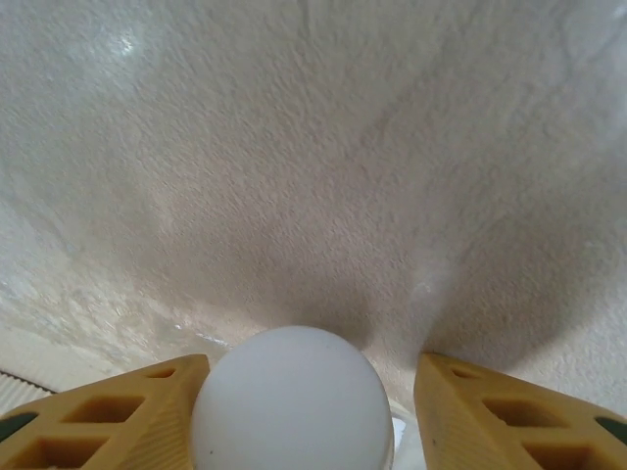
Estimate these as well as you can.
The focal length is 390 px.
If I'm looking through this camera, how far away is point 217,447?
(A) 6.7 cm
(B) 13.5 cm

(A)

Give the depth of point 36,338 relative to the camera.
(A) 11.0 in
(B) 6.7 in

(B)

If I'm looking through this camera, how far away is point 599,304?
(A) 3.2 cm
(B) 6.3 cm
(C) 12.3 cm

(B)

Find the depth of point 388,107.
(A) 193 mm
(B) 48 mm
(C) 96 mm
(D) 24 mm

(B)

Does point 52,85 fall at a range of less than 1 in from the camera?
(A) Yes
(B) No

(B)

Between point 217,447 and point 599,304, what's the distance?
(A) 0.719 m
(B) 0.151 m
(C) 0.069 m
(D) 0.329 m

(C)

